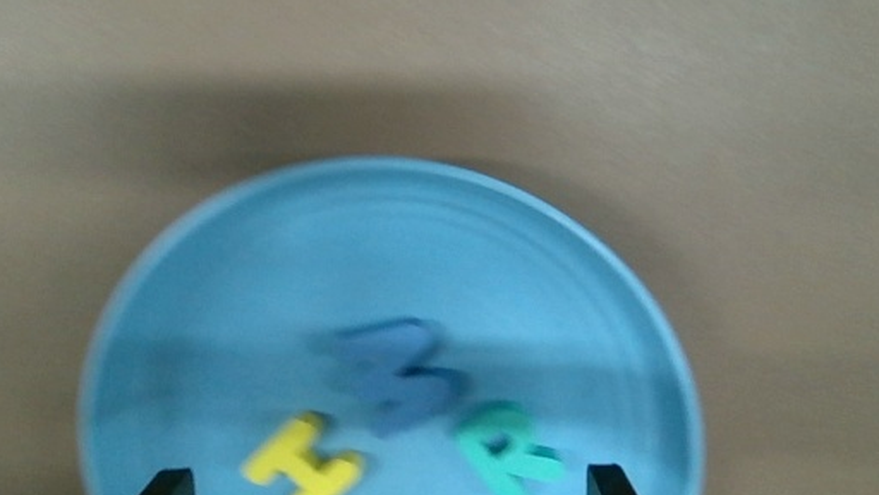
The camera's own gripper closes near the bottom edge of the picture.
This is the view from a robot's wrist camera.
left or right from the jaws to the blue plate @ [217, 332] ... left
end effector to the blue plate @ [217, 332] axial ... 64 millimeters
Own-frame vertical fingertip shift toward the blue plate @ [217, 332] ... up
